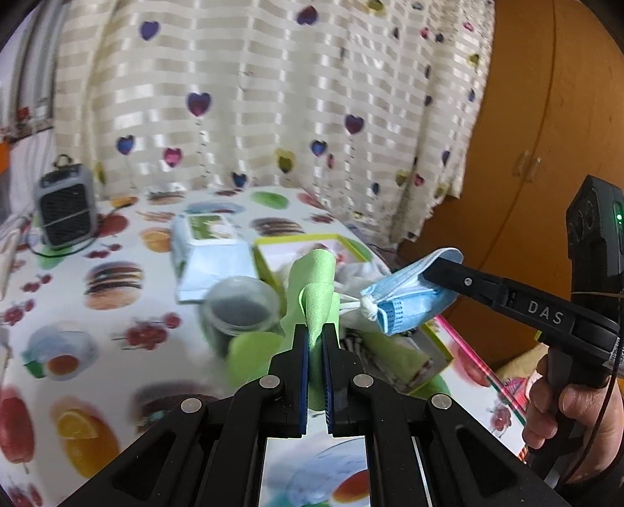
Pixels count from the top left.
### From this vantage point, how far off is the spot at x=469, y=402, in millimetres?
About 228 mm.

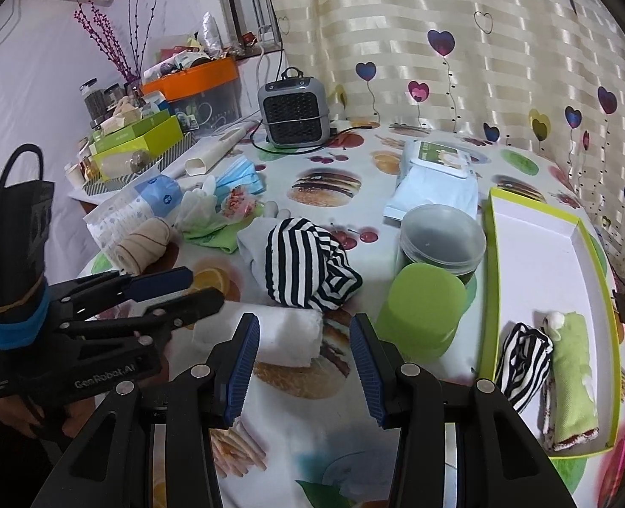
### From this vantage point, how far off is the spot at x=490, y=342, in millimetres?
About 149 mm.

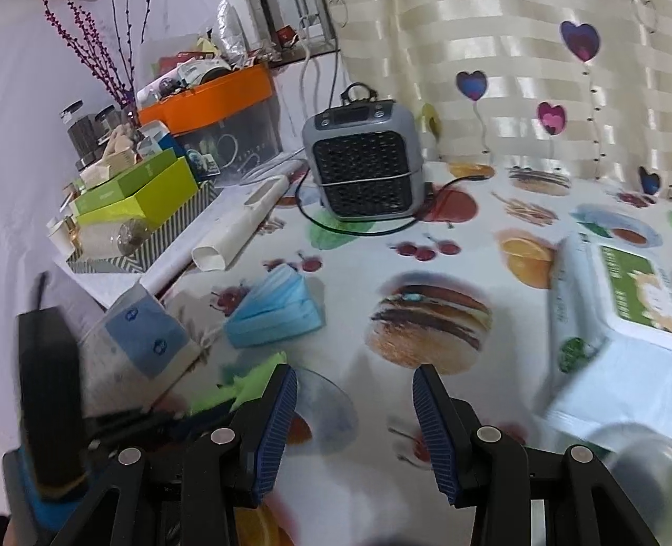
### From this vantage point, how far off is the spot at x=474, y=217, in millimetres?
About 334 mm.

